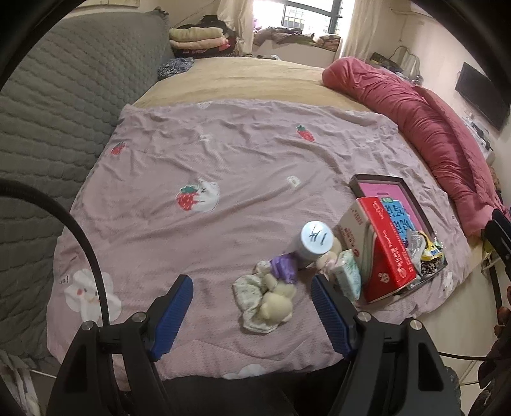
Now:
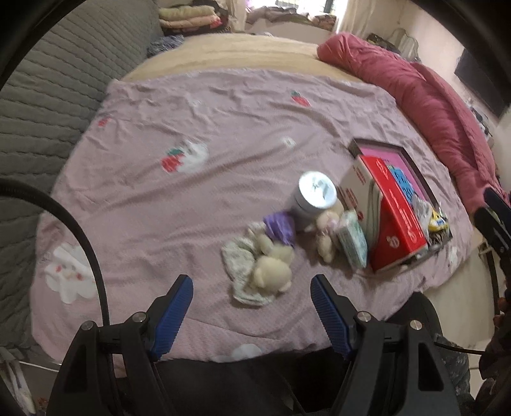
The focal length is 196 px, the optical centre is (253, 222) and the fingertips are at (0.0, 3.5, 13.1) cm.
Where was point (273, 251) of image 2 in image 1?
[277, 288]
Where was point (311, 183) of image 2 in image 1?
[311, 233]
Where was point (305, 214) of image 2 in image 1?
[306, 257]
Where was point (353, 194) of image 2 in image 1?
[351, 233]
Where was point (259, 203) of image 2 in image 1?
[266, 243]
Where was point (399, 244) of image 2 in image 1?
[389, 280]
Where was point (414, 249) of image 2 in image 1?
[403, 284]
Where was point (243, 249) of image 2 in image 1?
[252, 285]
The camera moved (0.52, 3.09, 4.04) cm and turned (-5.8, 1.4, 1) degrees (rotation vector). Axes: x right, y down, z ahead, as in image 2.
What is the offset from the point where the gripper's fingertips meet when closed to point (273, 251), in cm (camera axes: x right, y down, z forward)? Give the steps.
Same point in image 1: (277, 288)
Lens distortion: too large to triangulate
Estimated depth: about 23.2 cm
Right of the camera = (x - centre x) * depth / focal length = (273 - 253) * 23.2 / 196 = 2.4 cm
Down from the camera = (y - centre y) * depth / focal length = (251 - 222) * 23.2 / 196 = 3.4 cm
From the fingertips = (right, down, depth) - fingertips = (2.4, 3.4, 23.2) - (0.0, 3.5, 13.1) = (2.4, -0.1, 10.1) cm
Is that point where the fingertips would close? no
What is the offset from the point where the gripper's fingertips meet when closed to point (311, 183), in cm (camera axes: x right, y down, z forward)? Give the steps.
Same point in image 1: (311, 233)
Lens distortion: small
With the camera's turn undone = (311, 233) rotated by (5.8, -1.4, -1) degrees = (306, 212)
Disparity in y = 212 - 183 = 29 px
Pixels from centre = 212 - 222 = -10 px
Depth = (focal length * move down - pixels from centre * move ahead) / disparity = (196 * 3.09 - (-10) * 4.04) / 29 = (605.64 - (-40.4)) / 29 = 646.04 / 29 = 22.3 cm
Right of the camera: about 7.0 cm
Down from the camera: about -4.7 cm
From the fingertips = (right, down, depth) - fingertips = (7.0, -4.7, 22.3) - (0.0, 3.5, 13.1) = (7.0, -8.2, 9.2) cm
Is that point where the fingertips would close? no
